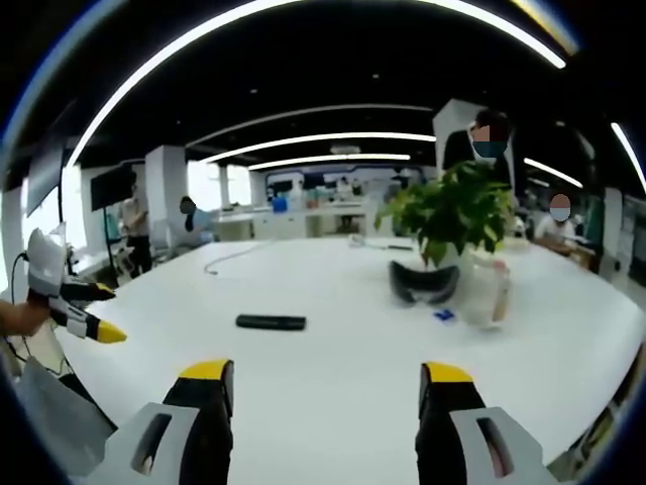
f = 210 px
- Measure how far the spot at (440, 249) and the spot at (173, 250) are from each other. Answer in cm. Number only.
= 277
- nearer the camera? the potted plant at pixel (444, 217) or the spot at (190, 226)
= potted plant at pixel (444, 217)
- I need to know: is the spot at (277, 234) over 200cm from the camera? (yes/no)
= yes
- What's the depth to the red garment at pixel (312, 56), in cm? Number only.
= not in the image
